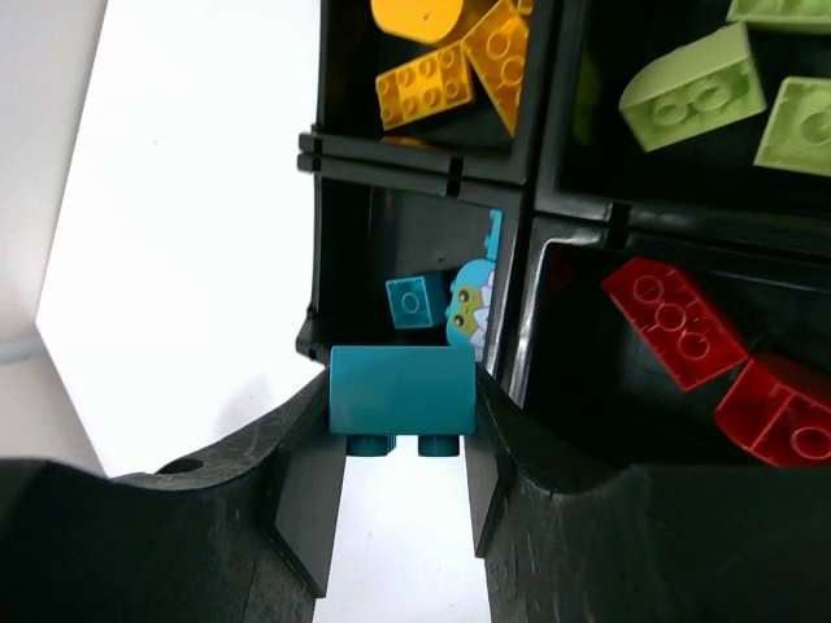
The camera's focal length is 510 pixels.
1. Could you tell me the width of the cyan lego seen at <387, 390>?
around 2.0 cm
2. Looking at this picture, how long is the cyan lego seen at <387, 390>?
around 3.3 cm
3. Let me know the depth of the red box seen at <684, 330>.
around 23.0 cm
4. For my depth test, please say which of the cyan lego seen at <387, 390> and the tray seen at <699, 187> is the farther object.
the tray
